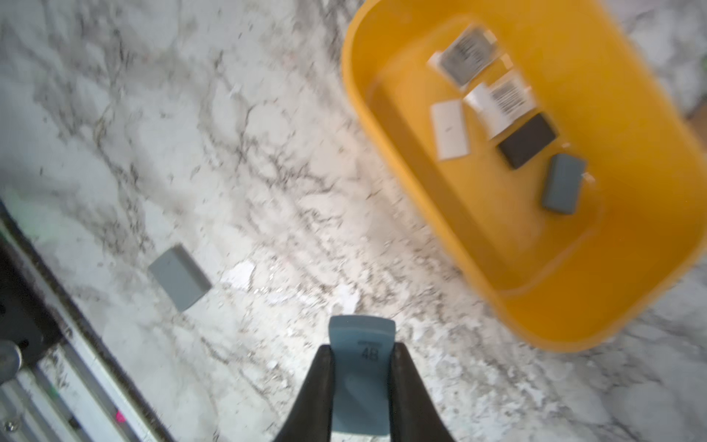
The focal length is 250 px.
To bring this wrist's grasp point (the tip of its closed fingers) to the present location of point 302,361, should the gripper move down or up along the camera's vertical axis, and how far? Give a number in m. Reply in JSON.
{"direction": "down", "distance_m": 0.062}

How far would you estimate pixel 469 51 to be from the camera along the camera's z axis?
209mm

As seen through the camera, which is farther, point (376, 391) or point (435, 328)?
point (435, 328)

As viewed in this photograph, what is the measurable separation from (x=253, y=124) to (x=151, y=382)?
22.1cm

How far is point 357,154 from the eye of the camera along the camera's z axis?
21.7 cm

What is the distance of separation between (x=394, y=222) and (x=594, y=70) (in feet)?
0.571

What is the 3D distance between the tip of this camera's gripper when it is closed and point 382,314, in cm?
12.4

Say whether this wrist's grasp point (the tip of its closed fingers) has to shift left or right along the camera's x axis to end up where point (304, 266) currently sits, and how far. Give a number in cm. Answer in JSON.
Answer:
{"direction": "left", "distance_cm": 4.4}

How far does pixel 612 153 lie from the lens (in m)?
0.194

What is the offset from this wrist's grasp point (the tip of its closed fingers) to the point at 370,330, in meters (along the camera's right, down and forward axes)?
(0.005, -0.013, -0.006)

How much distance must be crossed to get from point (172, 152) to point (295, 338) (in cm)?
18.4

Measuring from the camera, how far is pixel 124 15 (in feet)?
0.706

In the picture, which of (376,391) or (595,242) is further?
(595,242)

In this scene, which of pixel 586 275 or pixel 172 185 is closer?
pixel 586 275

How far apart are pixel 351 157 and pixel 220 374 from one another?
0.675 ft

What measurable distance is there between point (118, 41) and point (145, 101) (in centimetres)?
5.4

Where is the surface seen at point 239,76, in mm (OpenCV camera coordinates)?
(-101, -117, 216)

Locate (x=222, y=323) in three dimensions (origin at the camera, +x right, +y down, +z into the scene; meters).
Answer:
(-0.113, 0.082, 0.211)

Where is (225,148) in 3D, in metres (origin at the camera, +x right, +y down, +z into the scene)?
(-0.113, -0.058, 0.215)

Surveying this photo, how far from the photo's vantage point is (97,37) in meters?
0.214

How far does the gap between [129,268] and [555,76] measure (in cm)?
38.2

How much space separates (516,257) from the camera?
0.215 meters

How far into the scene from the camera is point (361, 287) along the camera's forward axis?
21.4cm

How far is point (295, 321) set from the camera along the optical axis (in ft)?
0.695

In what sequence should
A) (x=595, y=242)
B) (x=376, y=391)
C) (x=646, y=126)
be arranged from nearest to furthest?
(x=376, y=391)
(x=646, y=126)
(x=595, y=242)

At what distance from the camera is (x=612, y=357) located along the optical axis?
0.218m

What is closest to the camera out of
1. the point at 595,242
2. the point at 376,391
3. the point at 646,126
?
the point at 376,391
